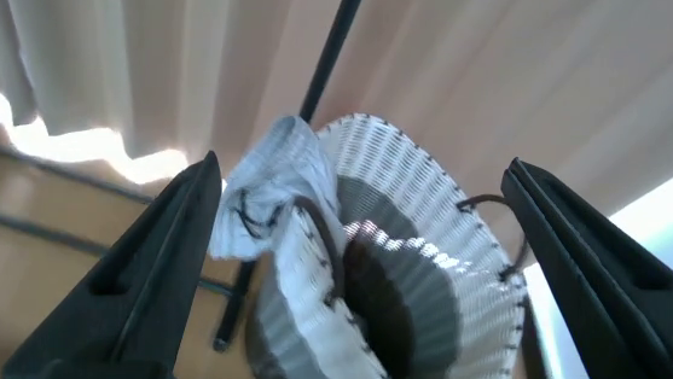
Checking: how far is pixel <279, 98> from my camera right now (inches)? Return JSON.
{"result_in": 33.7}
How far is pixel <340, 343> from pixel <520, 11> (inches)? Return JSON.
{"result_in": 23.0}
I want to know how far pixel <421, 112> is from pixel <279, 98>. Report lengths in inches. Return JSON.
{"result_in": 11.9}
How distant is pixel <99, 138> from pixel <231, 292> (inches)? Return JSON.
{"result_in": 20.9}
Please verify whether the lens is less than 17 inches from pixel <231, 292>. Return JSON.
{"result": false}
